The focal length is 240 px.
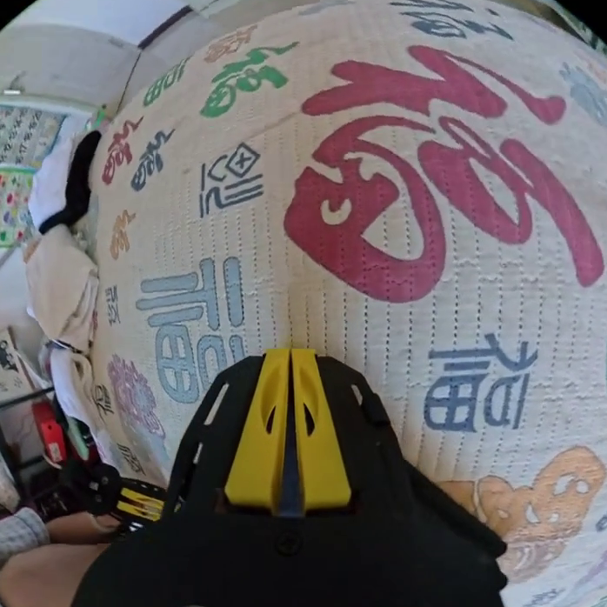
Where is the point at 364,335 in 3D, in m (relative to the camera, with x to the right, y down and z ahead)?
(0.039, 0.019, 0.151)

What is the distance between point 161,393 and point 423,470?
0.917ft

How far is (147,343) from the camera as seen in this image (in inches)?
9.84

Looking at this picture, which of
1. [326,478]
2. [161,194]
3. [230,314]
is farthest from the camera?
[161,194]

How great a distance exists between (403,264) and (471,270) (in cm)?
4.1

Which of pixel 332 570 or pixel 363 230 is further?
pixel 363 230

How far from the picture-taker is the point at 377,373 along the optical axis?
0.147 metres

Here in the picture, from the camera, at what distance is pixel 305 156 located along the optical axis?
0.545 ft

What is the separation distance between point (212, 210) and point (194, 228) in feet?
0.084

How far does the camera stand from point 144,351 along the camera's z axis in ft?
0.831

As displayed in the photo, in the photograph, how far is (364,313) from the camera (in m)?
0.151

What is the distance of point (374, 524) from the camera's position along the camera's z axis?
3.9 centimetres

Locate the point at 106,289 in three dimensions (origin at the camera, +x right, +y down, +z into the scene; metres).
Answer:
(-0.293, -0.037, 0.299)

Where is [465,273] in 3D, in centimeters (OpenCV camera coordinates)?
(9.3, -2.1, 12.6)

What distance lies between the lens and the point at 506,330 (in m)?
0.115

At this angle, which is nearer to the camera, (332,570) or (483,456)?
(332,570)

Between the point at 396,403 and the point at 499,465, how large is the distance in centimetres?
9.0

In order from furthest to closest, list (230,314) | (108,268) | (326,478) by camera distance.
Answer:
(108,268) > (230,314) > (326,478)

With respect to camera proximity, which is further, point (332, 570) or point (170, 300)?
point (170, 300)

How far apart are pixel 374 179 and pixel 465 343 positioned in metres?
0.114

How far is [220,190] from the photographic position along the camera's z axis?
0.198m

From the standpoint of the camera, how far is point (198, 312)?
0.210 m

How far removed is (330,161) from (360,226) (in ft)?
0.176
